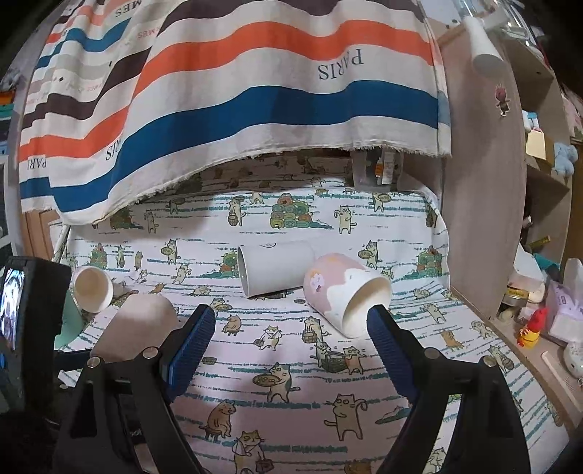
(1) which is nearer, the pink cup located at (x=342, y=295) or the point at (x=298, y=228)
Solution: The pink cup located at (x=342, y=295).
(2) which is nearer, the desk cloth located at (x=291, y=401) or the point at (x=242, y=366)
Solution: The desk cloth located at (x=291, y=401).
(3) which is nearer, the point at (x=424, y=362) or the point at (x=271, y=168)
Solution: The point at (x=424, y=362).
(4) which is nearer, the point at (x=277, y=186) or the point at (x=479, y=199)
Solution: The point at (x=479, y=199).
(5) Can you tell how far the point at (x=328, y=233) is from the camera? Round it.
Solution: 40 cm.
